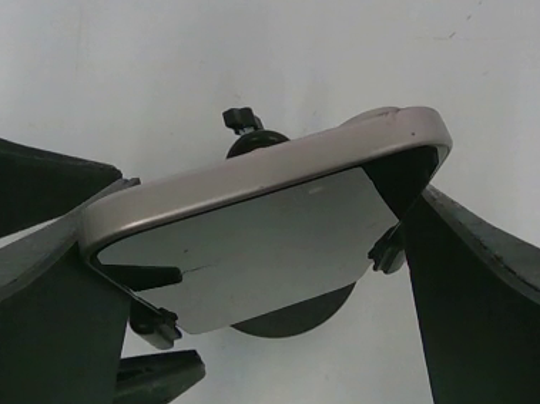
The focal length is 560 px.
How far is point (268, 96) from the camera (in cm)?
40.5
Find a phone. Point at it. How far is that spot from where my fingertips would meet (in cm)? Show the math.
Where the fingertips would meet: pixel (271, 195), depth ≈ 14.9 cm
Phone: pixel (235, 241), depth ≈ 11.9 cm
Ahead = object depth - fingertip depth = 11.9 - 14.9 = -3.0 cm
Right of the fingertips ≈ -0.7 cm
Down from the fingertips ≈ 0.6 cm
Distance = √(ahead² + right² + down²) = √((-3.0)² + (-0.7)² + 0.6²) = 3.1 cm
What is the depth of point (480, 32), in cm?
40.2
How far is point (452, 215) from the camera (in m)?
0.115
